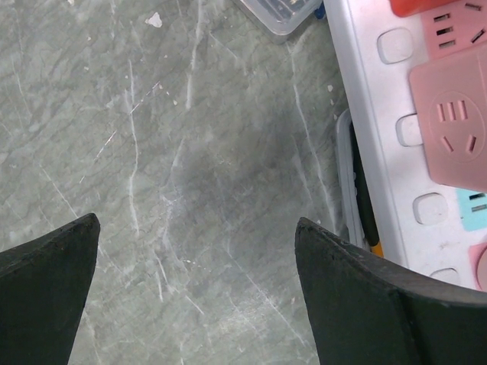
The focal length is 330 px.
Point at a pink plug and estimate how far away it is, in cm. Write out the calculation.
Location: (473, 86)
Opposite edges: (472, 46), (472, 189)
Size in pixels = 189 - 46 = 143 px
Real size ≈ 5.8 cm
Distance from the camera = focal length × real size / size in pixels = 330 × 5.8 / 143 = 13.4 cm
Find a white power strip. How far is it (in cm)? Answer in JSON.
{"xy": [426, 239], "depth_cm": 17.0}
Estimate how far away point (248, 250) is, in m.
0.248
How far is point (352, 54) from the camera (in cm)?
16.4
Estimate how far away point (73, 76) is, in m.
0.253
